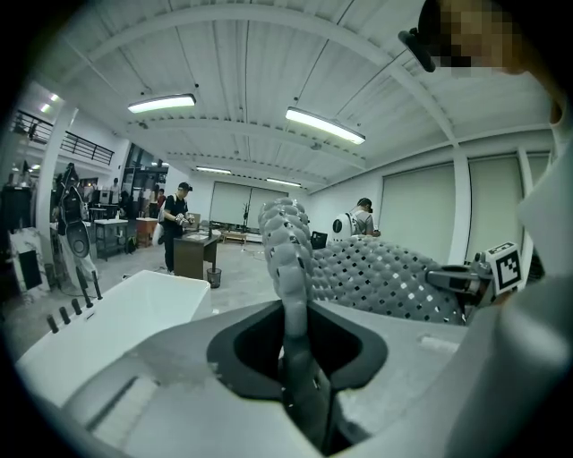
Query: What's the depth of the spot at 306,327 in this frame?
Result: 8.8 centimetres
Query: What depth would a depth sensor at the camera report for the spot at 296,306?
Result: 9.0 centimetres
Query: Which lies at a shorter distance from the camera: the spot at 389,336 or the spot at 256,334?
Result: the spot at 389,336
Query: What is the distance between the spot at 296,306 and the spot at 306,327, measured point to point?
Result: 2.0 centimetres
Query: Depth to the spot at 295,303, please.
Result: 9.1 centimetres
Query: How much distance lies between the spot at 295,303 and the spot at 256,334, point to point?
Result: 3.4 centimetres
